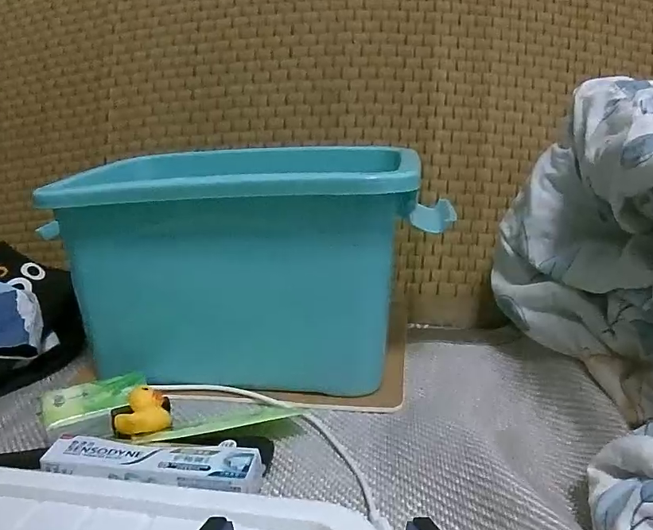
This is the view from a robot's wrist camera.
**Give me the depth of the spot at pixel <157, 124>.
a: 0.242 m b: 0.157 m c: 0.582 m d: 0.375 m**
c

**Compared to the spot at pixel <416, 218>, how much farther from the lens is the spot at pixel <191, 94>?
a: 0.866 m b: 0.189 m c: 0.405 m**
b

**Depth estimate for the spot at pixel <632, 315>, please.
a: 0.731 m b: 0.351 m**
b

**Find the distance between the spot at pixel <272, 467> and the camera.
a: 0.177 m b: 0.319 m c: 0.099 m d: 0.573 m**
b

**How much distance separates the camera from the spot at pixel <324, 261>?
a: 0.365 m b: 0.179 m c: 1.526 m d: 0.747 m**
a

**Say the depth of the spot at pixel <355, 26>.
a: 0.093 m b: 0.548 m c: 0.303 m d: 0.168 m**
b

